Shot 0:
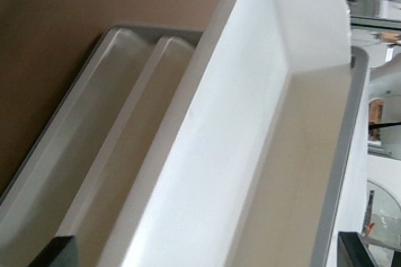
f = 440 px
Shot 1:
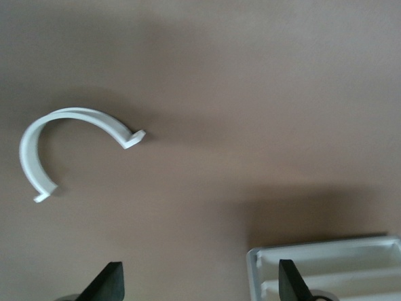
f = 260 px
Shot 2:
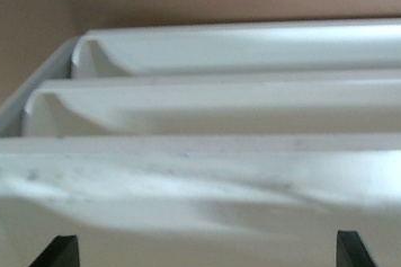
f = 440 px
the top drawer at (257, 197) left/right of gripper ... Right
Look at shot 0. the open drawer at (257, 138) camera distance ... 14.3 in
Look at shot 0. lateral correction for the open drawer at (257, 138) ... 1.0 in to the right
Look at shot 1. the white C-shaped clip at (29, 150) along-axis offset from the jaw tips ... 8.1 in
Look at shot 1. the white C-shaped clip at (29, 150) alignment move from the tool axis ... 10.1 in to the left, 2.6 in up
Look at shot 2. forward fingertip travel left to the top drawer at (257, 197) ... 0.5 in
